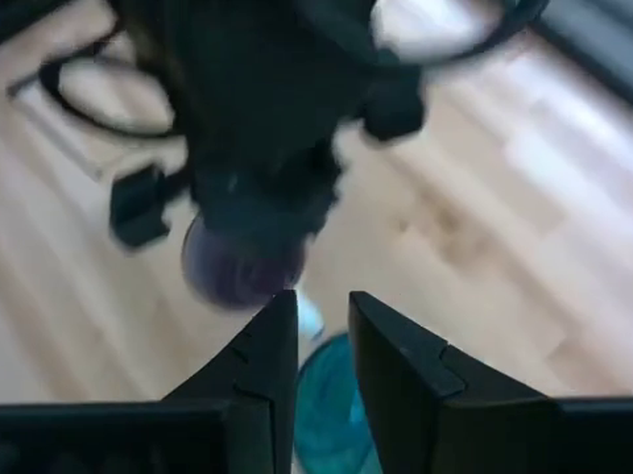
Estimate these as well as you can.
| farther of the tumbler at (x=334, y=396) and the spot at pixel (x=290, y=327) | The tumbler at (x=334, y=396). |
| camera range to the spot at pixel (x=128, y=152) | 0.486 m. |
| depth reading for the spot at pixel (x=34, y=91) | 0.513 m. |
| the spot at pixel (x=600, y=204) range from camera | 0.457 m. |
| sensor-to-spot at pixel (x=90, y=200) distance | 0.468 m. |
| 3D distance between the spot at pixel (x=90, y=200) and the tumbler at (x=334, y=396) | 0.339 m. |
| the spot at pixel (x=174, y=319) distance to camera | 0.428 m. |
